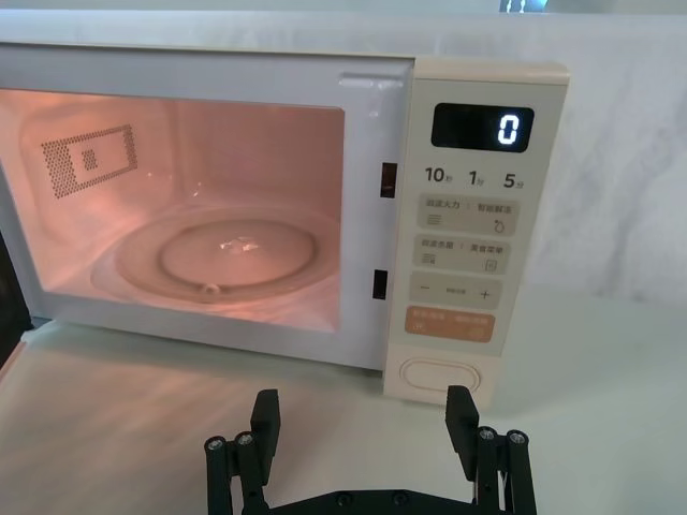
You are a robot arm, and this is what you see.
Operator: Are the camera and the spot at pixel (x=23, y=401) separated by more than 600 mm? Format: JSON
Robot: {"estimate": false}
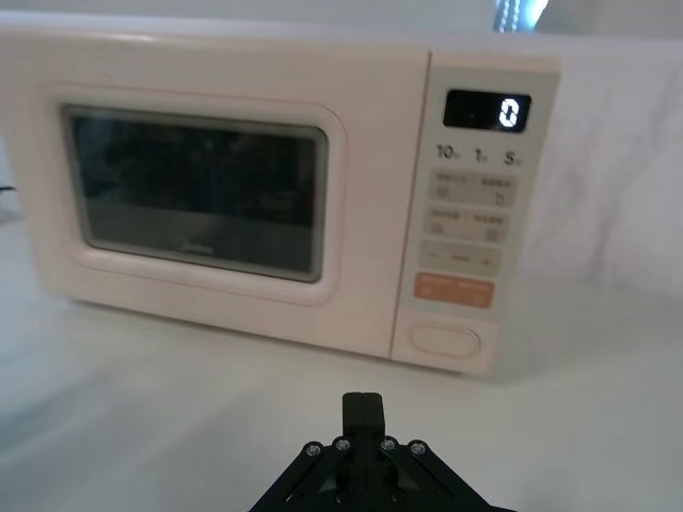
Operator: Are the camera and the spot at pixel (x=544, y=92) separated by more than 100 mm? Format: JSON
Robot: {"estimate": true}
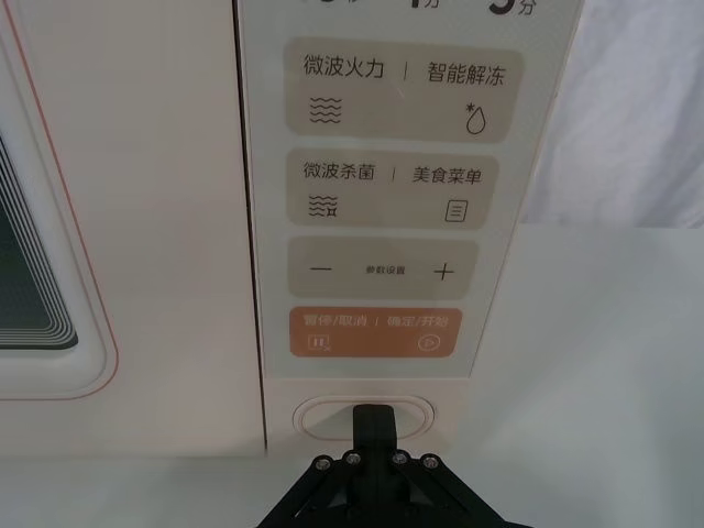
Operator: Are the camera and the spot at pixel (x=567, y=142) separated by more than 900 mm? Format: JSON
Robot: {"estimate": false}
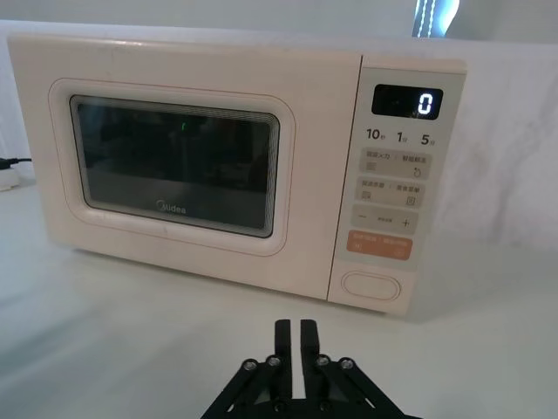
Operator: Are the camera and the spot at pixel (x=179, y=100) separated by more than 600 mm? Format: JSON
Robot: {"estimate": false}
